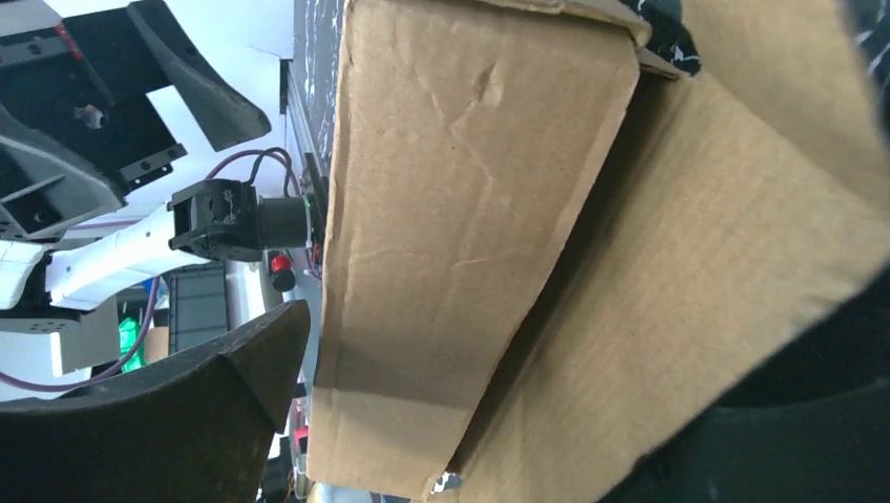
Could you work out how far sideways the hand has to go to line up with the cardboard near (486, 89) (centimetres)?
From here, 1.5 cm to the right.
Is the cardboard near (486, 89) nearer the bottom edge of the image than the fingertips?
No.
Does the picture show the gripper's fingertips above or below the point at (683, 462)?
In the picture, the gripper's fingertips are above the point at (683, 462).
